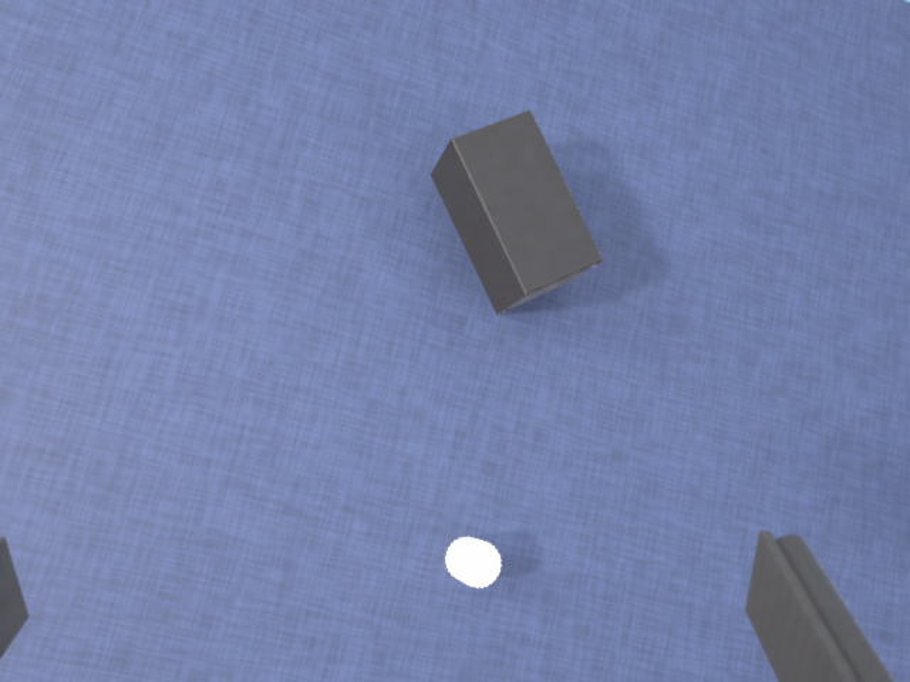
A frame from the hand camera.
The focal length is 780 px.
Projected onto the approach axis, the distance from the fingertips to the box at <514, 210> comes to 8.9 in.
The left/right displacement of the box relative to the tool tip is 1.3 in to the right.
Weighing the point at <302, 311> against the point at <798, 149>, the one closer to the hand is the point at <302, 311>.
